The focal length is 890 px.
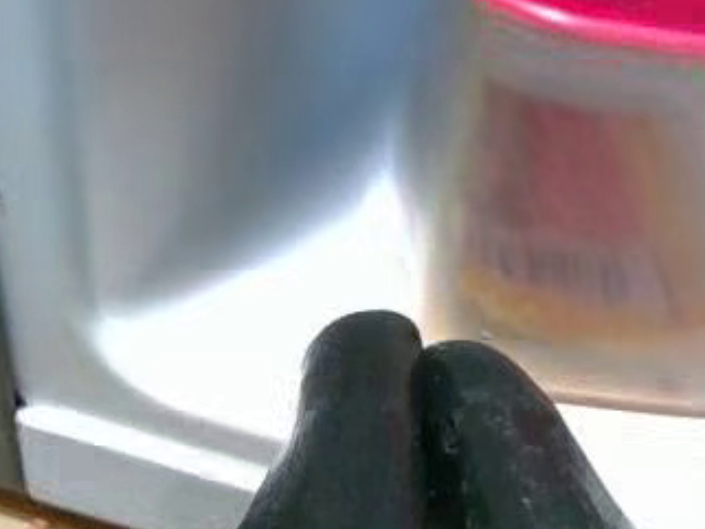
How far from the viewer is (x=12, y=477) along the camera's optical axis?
6.43 inches

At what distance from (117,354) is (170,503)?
0.03m

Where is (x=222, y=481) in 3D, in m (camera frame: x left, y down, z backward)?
(0.022, 0.037, -0.148)

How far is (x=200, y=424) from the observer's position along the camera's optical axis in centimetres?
14.9

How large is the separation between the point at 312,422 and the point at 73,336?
3.24 inches

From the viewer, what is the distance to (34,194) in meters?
0.13

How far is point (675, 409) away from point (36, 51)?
12.2 cm

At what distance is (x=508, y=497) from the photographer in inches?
2.51

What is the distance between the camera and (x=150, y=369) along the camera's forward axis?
5.92 inches

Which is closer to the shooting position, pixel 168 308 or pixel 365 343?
pixel 365 343

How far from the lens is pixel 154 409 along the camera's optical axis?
0.15 meters

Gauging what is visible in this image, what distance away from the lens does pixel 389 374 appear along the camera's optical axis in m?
0.08

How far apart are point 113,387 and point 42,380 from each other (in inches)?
0.54

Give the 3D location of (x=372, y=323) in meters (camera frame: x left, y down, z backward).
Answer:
(-0.002, 0.007, -0.097)

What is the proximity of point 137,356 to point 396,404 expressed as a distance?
85 millimetres

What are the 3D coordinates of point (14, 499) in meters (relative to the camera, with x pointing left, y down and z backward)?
(0.065, 0.045, -0.167)

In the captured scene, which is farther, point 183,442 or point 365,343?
point 183,442

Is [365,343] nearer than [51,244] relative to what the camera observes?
Yes

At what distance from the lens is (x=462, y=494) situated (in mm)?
66

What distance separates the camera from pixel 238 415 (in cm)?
14.8
